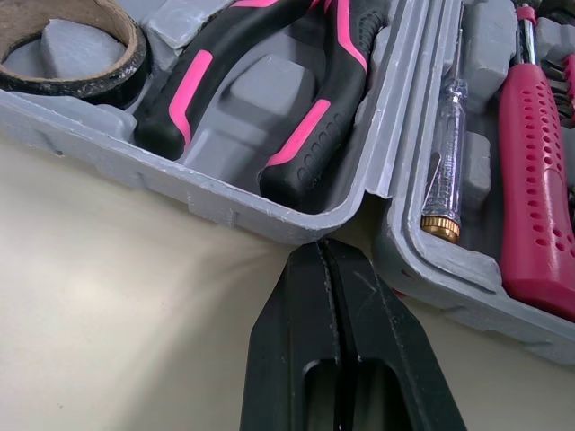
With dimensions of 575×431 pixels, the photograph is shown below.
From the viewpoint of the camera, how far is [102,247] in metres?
0.093

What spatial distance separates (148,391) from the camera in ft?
0.268

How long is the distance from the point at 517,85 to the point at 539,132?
0.026 meters

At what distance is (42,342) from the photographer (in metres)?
0.082

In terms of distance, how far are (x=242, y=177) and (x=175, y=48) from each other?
43mm

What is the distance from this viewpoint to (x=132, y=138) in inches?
3.37

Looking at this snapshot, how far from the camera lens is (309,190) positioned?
8.8 cm

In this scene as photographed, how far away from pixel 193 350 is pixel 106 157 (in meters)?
0.051

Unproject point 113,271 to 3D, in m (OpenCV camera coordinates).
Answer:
(-0.046, 0.015, 0.092)

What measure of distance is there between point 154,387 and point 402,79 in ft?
0.361

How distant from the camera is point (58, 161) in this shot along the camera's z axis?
9.9 centimetres

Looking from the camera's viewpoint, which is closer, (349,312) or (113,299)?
(349,312)

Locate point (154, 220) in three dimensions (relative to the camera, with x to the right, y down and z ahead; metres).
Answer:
(-0.038, 0.001, 0.100)

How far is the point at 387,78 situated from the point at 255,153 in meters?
0.046

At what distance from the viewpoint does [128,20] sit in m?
0.099

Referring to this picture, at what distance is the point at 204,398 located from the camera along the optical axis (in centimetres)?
8.3

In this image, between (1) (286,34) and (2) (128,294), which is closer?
(2) (128,294)

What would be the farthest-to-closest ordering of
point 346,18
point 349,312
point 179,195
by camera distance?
point 346,18 → point 179,195 → point 349,312

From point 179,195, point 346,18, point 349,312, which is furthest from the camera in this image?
point 346,18

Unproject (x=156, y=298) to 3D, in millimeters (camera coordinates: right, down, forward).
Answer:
(-34, 22, 91)

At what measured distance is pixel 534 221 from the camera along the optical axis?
3.78 inches

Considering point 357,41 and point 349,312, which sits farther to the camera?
point 357,41
